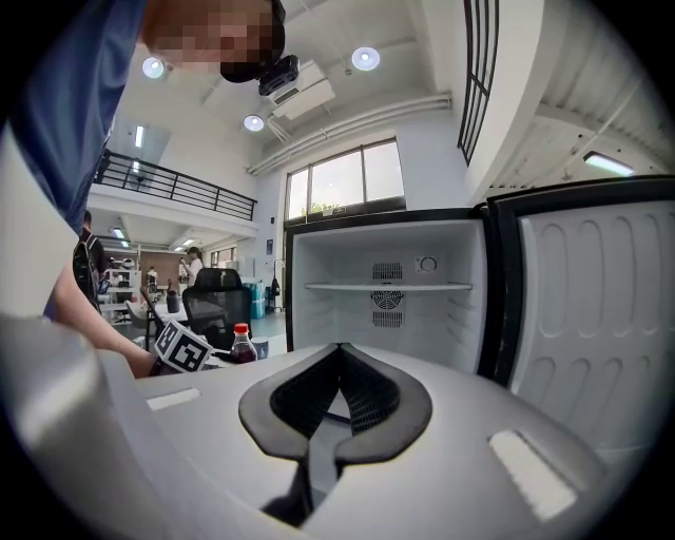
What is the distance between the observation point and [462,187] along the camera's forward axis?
91.61 inches

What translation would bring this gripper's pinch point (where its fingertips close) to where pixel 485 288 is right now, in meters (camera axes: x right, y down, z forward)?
(0.245, -0.015, 0.099)

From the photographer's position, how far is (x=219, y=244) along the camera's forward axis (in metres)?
5.168

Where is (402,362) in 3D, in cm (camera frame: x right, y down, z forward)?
(3.5, 5.4, 7.7)

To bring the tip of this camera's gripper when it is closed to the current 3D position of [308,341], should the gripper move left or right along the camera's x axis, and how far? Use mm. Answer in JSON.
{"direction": "left", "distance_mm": 71}

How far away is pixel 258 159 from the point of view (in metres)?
4.567

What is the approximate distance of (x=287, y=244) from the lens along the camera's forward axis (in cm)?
35.7

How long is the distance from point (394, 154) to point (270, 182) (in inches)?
147.69

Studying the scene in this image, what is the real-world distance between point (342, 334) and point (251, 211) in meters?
5.477

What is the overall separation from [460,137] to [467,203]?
1328mm

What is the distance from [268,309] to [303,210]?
290.0 cm

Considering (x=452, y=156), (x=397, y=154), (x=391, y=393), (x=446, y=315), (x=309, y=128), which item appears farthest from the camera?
(x=309, y=128)

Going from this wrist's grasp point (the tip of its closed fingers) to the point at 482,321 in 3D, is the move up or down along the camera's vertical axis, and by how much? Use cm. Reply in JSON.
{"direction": "down", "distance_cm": 3.9}

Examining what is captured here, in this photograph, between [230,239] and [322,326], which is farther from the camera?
[230,239]

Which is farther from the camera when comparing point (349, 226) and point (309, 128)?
point (309, 128)

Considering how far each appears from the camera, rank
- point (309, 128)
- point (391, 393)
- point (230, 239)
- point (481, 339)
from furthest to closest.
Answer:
point (230, 239) → point (309, 128) → point (481, 339) → point (391, 393)

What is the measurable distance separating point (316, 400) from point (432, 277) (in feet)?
1.451

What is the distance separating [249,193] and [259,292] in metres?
3.311

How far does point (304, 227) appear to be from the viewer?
34.0cm

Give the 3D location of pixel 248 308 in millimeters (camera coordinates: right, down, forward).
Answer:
(-702, 332, 1105)

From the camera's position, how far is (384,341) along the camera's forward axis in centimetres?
45.7

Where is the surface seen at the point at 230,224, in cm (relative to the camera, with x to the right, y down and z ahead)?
(-318.8, -120.5, 404.7)

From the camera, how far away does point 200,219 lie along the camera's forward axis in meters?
3.325

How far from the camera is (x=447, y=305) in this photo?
38.3 centimetres

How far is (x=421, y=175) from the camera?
270.5cm

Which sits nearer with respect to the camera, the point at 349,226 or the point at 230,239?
the point at 349,226

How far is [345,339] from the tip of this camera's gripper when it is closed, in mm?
446
